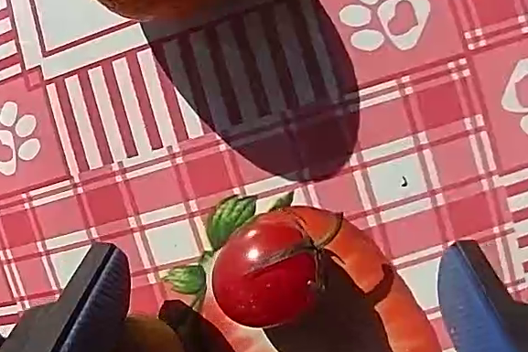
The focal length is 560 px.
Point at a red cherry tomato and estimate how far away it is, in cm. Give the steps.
Location: (268, 271)
Edges: (238, 231), (297, 318)
Size in pixels = √((297 − 238)² + (318 − 231)²) = 105 px
Actual size ≈ 2.2 cm
Distance from the camera = focal length × actual size / size in pixels = 560 × 2.2 / 105 = 11.7 cm
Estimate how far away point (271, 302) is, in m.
0.109
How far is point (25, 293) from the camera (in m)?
0.131
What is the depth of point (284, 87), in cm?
12.4
